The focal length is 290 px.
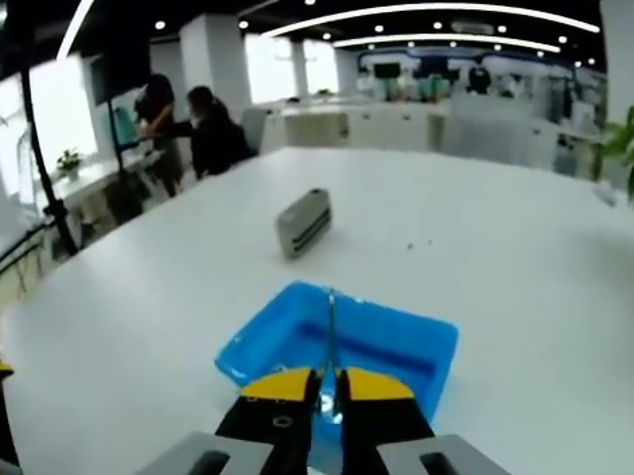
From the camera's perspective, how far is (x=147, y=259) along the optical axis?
0.474 metres

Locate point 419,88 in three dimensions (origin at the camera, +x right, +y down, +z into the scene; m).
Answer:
(1.751, -2.569, 4.211)

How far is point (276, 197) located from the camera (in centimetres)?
66.2

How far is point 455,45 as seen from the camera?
4.030 m

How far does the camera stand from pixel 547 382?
0.179m

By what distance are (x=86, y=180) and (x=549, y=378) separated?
2.529 m

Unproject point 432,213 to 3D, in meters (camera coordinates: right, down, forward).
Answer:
(0.217, -0.044, 0.503)

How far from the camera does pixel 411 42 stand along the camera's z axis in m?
4.467

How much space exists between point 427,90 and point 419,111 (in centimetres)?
270.6

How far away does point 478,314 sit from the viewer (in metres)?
0.279

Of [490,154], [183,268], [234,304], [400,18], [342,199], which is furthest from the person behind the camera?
[400,18]

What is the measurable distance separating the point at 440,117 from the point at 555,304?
2514mm

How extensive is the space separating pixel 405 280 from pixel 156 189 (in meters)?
2.184

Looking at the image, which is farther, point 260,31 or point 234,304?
point 260,31

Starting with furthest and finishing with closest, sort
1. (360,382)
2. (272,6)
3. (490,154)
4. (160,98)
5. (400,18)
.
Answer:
1. (400,18)
2. (272,6)
3. (160,98)
4. (490,154)
5. (360,382)

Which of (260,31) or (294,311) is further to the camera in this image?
(260,31)

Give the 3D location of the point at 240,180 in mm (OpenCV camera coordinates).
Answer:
(-228, -166, 815)

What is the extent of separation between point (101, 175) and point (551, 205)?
2460 mm

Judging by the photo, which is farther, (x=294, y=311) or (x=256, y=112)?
(x=256, y=112)

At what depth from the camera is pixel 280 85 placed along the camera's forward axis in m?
4.966

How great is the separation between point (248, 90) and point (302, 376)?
436.7 centimetres

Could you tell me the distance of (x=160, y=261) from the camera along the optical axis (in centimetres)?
46.3

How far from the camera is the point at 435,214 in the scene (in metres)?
0.498
